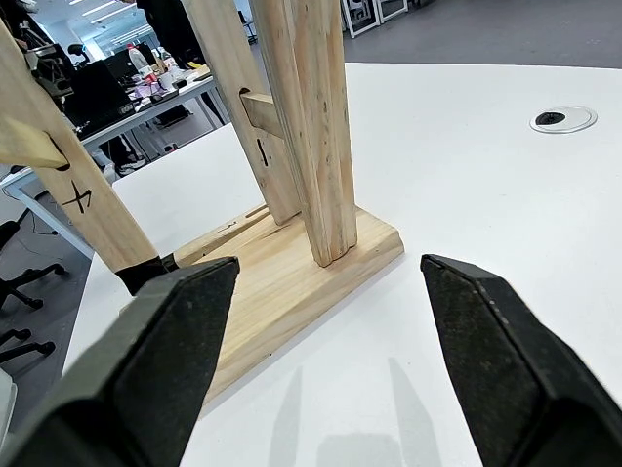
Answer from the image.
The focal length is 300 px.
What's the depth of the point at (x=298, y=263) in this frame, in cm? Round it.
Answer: 25 cm
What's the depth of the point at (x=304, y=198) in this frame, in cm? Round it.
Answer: 20 cm
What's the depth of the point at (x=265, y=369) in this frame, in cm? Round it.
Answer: 22 cm
